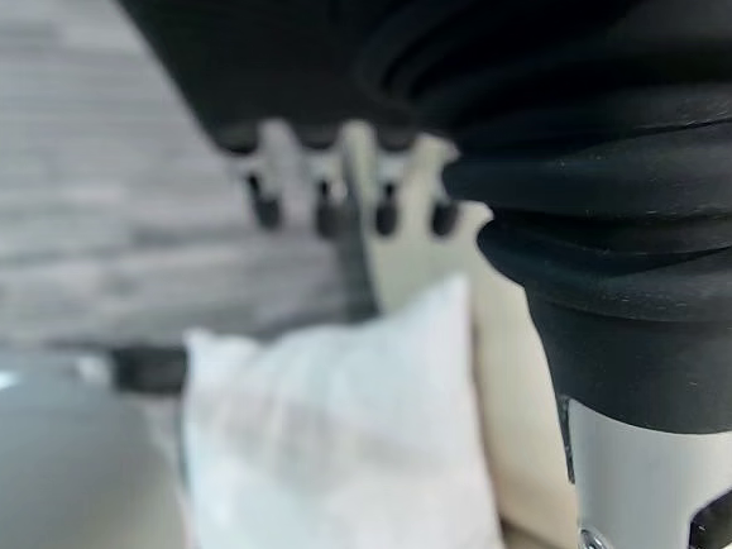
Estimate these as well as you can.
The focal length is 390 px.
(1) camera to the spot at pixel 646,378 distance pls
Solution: 69 mm
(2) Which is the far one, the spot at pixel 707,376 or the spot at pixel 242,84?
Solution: the spot at pixel 242,84
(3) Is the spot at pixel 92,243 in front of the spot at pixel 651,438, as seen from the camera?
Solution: no
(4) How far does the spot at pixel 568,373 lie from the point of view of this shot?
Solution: 81 mm
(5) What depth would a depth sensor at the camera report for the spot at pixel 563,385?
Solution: 84 mm
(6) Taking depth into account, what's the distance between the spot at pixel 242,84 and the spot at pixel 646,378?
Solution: 98 mm
